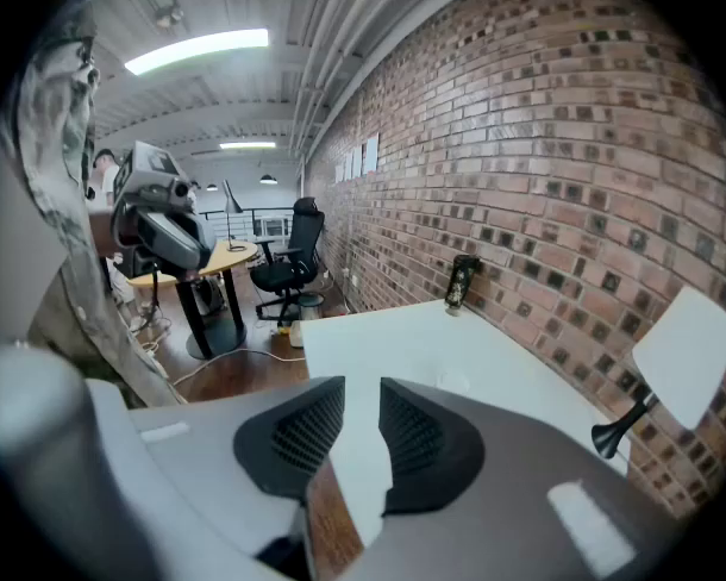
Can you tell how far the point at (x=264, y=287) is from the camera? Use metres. 1.44 metres.
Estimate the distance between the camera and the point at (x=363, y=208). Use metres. 1.48 metres.
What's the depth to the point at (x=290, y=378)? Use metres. 1.15 metres.
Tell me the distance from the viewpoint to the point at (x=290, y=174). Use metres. 4.29 metres.
